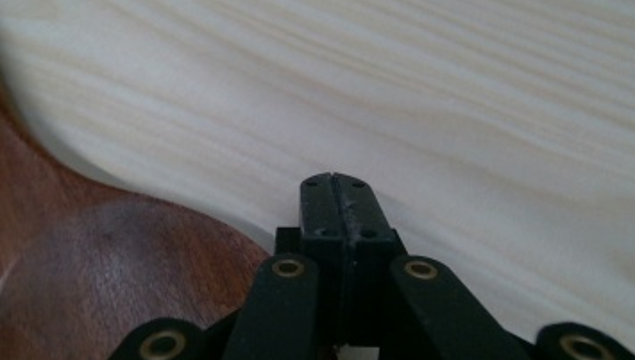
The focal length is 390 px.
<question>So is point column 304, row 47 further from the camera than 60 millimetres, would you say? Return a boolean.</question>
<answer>true</answer>
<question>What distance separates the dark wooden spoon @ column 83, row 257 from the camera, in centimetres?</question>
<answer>It's roughly 8.4 centimetres from the lens.</answer>
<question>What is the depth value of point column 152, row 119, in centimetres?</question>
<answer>Depth: 12.2 centimetres.</answer>
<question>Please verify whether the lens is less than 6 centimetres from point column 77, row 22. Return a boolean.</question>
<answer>false</answer>
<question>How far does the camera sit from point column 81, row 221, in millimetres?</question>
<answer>About 86 millimetres from the camera.</answer>
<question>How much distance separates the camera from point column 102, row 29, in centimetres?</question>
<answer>The depth is 13.2 centimetres.</answer>
